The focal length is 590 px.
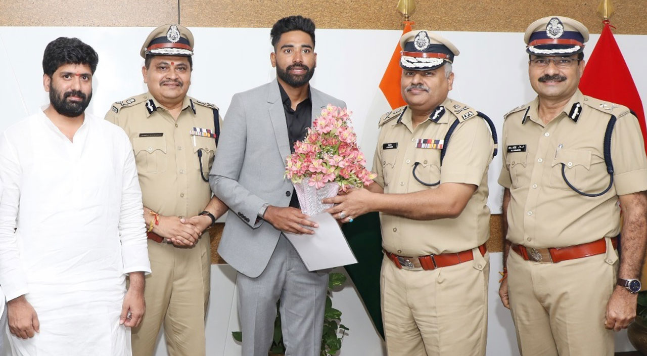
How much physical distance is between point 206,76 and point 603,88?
8.06 ft

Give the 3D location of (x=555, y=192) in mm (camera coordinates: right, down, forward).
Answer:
(1066, 68, 2709)

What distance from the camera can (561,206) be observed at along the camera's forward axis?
270 centimetres

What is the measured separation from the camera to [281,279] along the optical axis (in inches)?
112

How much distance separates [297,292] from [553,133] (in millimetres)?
1429

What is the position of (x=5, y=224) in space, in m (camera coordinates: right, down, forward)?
(-1.22, 0.18, 2.27)

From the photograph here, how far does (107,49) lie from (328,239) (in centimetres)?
198

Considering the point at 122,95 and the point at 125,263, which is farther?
the point at 122,95

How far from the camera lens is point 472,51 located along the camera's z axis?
398cm

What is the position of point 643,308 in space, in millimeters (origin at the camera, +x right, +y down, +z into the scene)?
(2048, 834, 3781)

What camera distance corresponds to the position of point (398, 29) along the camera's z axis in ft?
12.9

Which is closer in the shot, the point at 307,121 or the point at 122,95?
the point at 307,121

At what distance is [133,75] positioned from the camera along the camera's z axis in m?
3.62

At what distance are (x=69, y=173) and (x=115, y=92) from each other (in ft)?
4.49

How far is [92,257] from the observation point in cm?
240

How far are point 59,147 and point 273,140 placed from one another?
36.5 inches

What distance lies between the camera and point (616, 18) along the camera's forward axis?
13.7ft

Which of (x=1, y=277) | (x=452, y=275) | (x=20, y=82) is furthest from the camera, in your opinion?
(x=20, y=82)

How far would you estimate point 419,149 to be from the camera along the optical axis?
2.81m

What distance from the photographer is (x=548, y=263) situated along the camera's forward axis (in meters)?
2.72

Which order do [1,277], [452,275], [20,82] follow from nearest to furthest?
[1,277] → [452,275] → [20,82]

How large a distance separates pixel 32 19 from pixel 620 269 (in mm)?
3492

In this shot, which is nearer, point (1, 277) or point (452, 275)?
point (1, 277)
